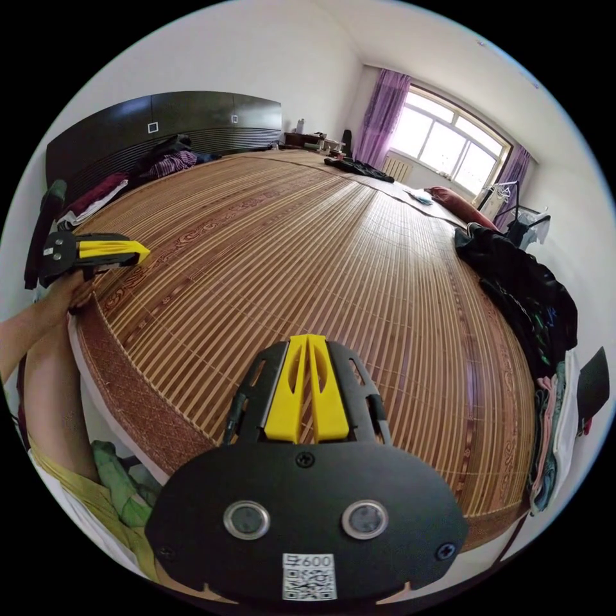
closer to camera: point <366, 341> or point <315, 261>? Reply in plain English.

The nearer to the camera, of point <366, 341> and point <315, 261>, is point <366, 341>.

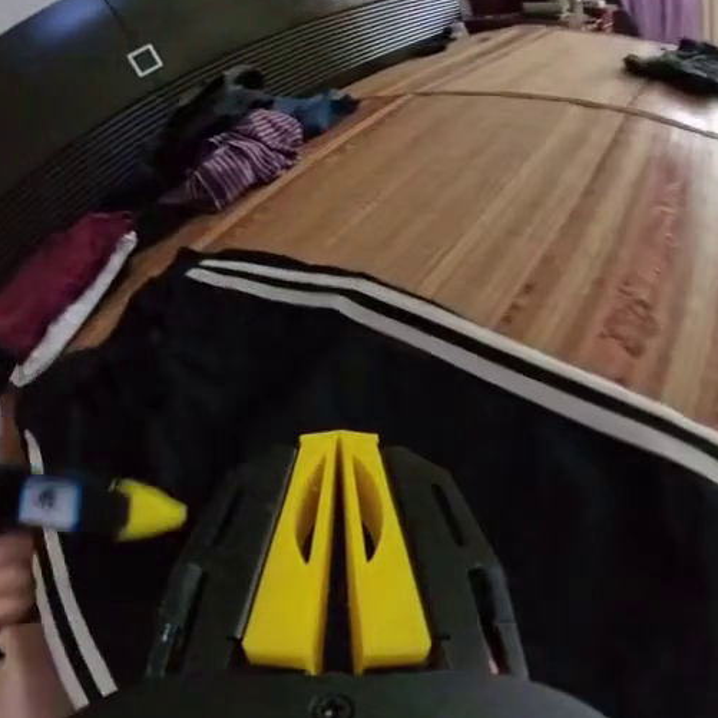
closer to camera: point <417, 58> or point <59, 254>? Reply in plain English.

The nearer to the camera, of point <417, 58> and point <59, 254>, is point <59, 254>.

